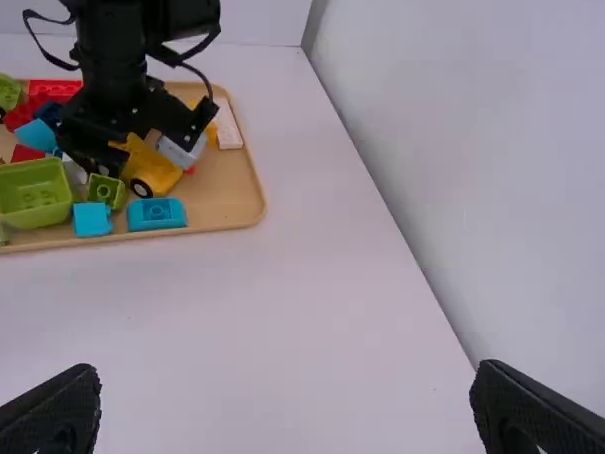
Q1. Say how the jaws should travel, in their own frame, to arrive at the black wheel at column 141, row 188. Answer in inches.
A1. In the end effector's own frame, reaching the black wheel at column 141, row 188 takes a move of 6.6 in to the left, 2.7 in down and 14.1 in forward.

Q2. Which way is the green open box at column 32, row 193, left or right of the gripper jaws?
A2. Going by the photo, left.

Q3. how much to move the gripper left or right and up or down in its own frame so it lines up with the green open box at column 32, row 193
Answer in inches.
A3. It's 10.6 in to the left and 2.4 in down.

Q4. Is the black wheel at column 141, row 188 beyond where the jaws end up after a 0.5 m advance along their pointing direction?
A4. No

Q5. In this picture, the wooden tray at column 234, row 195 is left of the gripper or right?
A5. Confirmed: left.

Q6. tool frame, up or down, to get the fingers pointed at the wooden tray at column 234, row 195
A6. In the tool frame, the vertical direction toward the wooden tray at column 234, row 195 is down.

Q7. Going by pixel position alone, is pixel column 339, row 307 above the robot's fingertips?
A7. Yes.

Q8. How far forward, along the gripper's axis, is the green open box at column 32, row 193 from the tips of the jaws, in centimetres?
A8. Around 31.7 cm to go.

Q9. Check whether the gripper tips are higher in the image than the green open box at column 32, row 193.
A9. No.

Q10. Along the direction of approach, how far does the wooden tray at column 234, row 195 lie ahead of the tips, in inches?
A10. 15.8 in.

